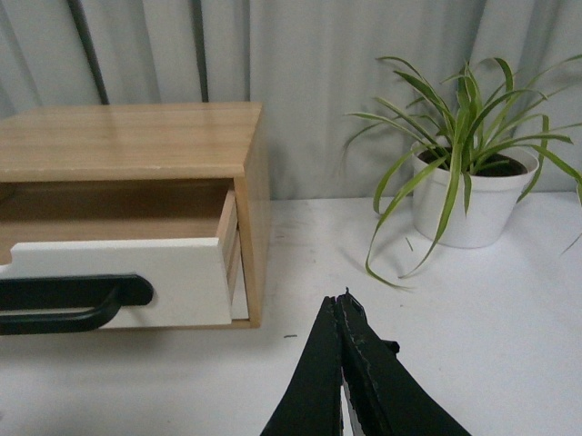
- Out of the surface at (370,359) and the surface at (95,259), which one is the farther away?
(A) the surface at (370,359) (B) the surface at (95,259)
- B
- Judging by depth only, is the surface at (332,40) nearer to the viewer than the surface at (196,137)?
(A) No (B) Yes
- A
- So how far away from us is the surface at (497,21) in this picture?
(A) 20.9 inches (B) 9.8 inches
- A
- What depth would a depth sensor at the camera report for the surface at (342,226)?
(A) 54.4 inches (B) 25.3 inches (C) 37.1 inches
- B
